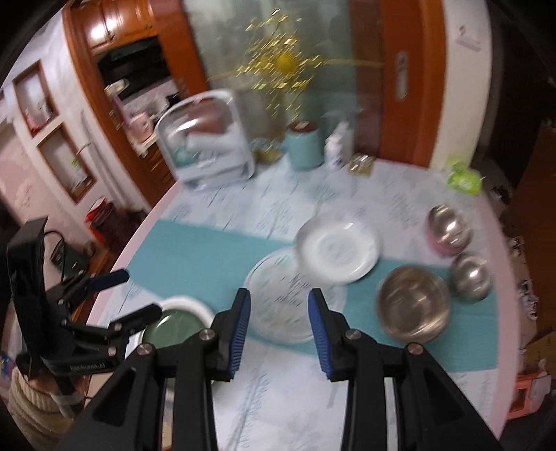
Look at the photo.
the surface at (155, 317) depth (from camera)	16.0cm
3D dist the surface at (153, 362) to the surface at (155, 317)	12.1cm
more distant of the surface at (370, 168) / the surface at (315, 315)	the surface at (370, 168)
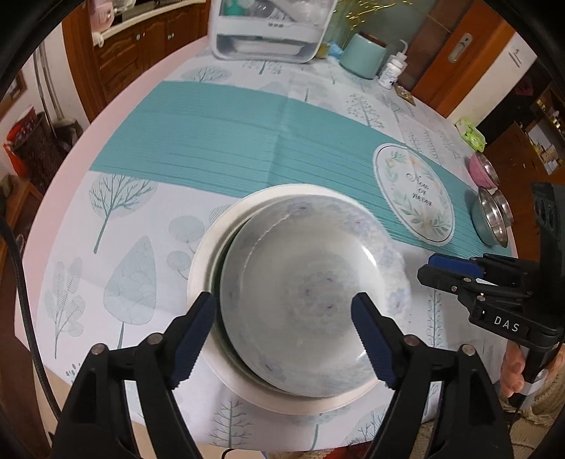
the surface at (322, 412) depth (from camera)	14.5cm
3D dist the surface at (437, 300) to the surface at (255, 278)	25.4cm
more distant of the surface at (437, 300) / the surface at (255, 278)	the surface at (437, 300)
